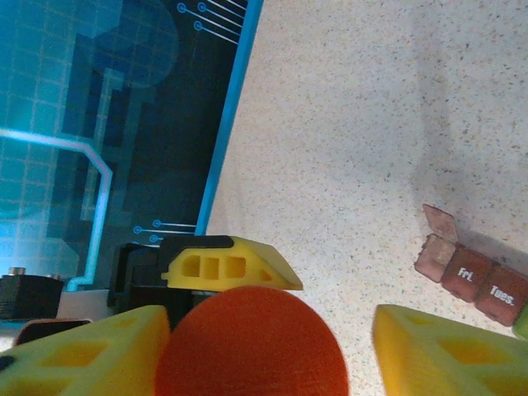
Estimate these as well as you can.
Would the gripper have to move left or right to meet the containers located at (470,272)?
right
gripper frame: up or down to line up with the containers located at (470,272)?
down
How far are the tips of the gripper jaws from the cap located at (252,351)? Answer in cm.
1.6
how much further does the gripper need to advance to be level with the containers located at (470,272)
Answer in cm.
14.0
